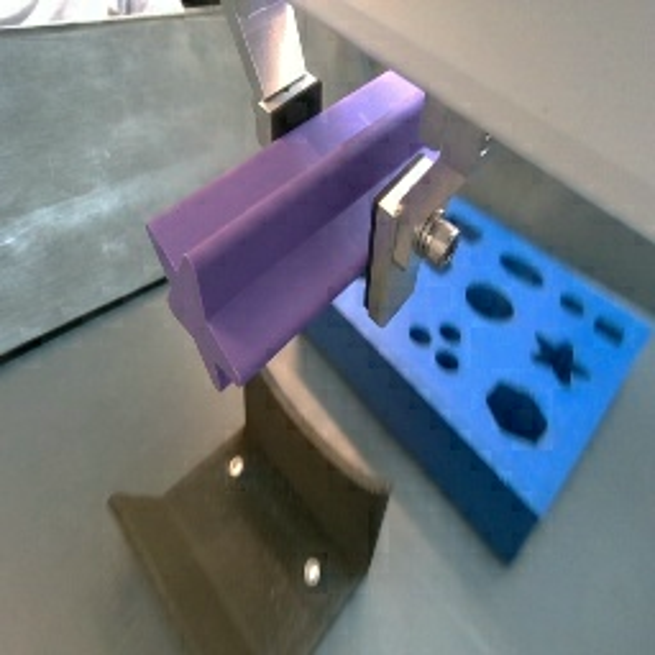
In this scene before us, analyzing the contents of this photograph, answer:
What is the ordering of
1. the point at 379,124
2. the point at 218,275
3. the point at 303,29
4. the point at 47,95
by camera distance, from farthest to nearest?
the point at 303,29 > the point at 47,95 > the point at 379,124 > the point at 218,275

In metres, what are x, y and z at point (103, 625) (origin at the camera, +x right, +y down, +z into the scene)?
(-0.122, 0.126, 0.223)

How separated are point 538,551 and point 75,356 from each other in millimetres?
377

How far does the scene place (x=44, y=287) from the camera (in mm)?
342

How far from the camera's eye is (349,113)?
0.472ft

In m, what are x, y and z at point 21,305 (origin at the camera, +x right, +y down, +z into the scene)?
(-0.250, -0.014, 0.331)

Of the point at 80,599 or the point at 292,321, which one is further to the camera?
the point at 80,599

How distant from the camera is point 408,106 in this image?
0.145 m

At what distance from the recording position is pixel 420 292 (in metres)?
0.353

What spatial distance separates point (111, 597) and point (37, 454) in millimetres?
106

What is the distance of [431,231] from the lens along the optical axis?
11.2 cm

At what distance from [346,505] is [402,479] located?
3.13 inches

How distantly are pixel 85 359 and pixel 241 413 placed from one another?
14.0cm

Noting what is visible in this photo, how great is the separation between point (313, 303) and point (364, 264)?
0.073ft

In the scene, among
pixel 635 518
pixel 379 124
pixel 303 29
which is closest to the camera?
pixel 379 124

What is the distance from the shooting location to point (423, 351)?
12.12 inches

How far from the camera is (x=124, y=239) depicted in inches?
15.10

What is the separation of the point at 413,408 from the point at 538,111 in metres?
0.241

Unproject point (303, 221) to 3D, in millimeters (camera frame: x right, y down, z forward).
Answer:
(-6, -26, 131)

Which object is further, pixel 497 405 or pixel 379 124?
pixel 497 405

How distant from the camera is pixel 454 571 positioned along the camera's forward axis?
26.1 cm

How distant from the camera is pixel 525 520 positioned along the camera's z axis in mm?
243
